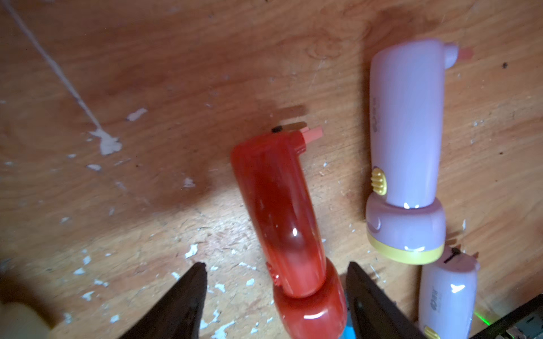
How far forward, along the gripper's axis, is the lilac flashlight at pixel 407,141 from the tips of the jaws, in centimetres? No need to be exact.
4 cm.
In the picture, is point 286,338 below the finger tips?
Yes.
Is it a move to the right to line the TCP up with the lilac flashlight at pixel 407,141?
Yes.
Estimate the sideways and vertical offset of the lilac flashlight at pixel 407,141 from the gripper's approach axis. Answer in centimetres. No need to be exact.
Right by 8 cm; up by 5 cm.
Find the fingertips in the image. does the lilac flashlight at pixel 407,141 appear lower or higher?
Higher.
